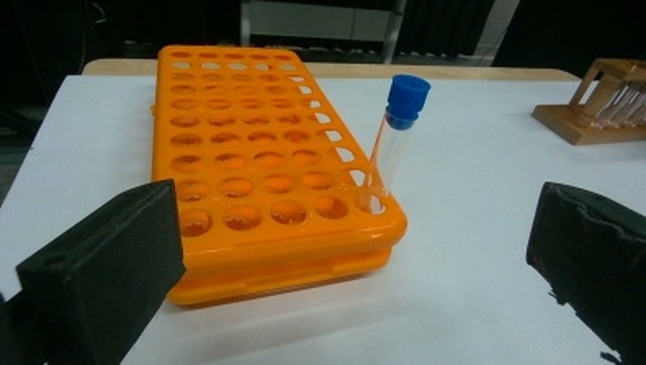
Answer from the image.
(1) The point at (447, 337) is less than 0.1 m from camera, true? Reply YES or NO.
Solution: NO
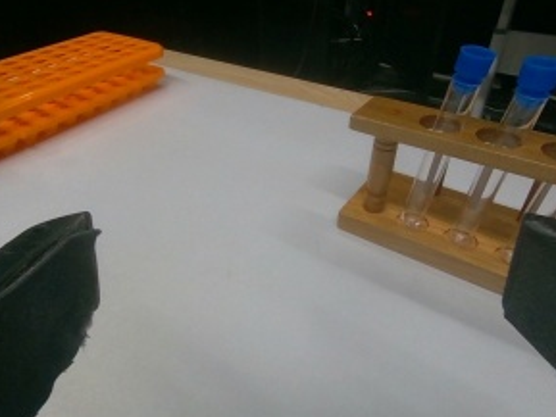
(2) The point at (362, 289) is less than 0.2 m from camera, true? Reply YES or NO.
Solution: NO
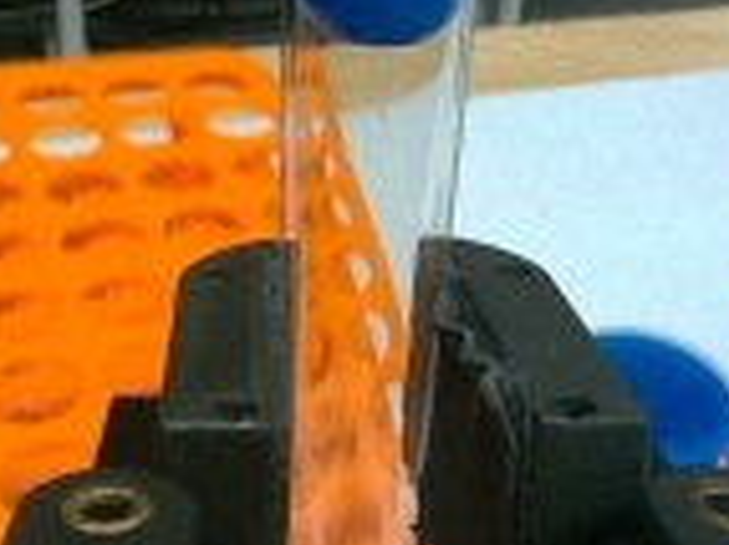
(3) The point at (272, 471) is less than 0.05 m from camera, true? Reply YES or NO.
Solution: NO
